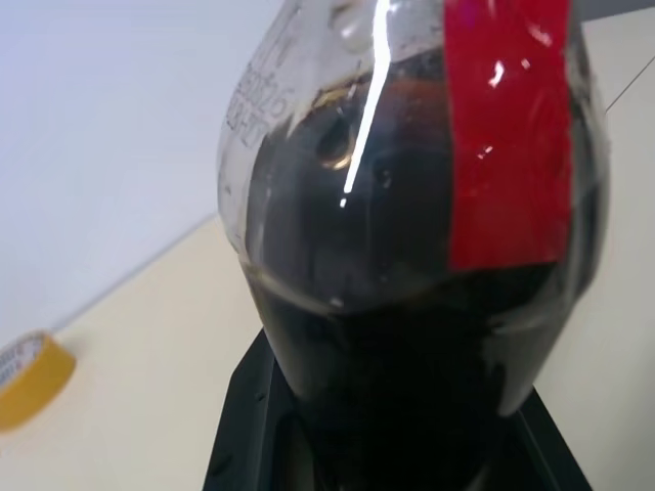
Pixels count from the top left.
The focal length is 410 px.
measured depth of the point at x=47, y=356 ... 423 mm
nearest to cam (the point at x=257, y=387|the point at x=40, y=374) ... the point at x=257, y=387
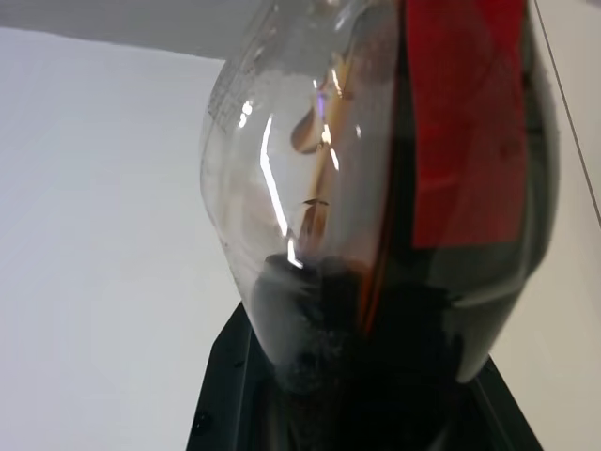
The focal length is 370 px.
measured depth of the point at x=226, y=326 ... 71 mm
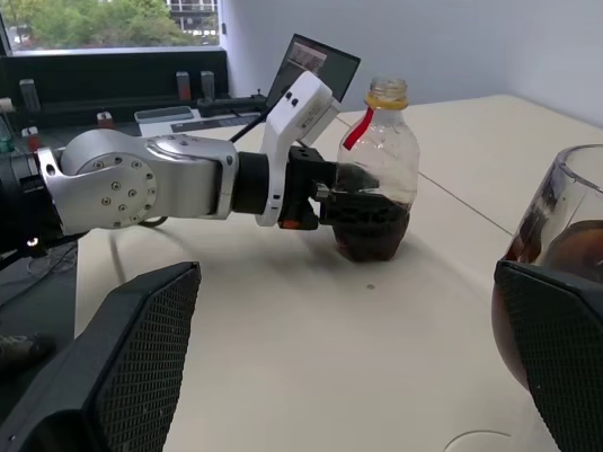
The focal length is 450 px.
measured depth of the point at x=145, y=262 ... 391 mm
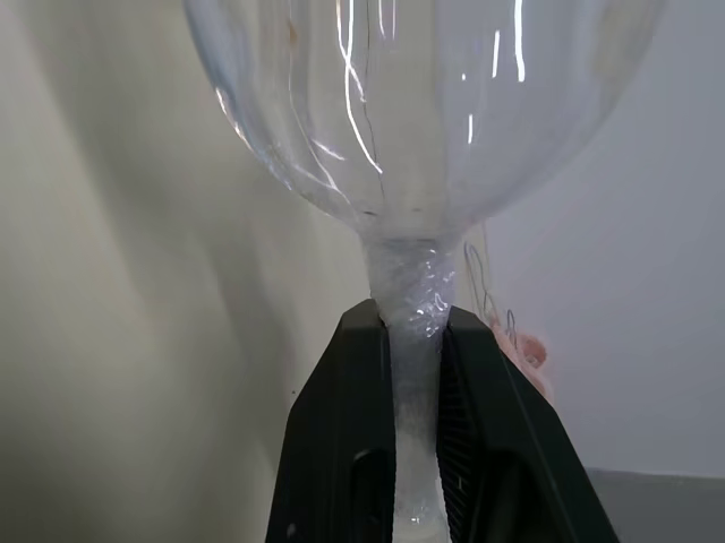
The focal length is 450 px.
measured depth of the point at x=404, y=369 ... 80 mm
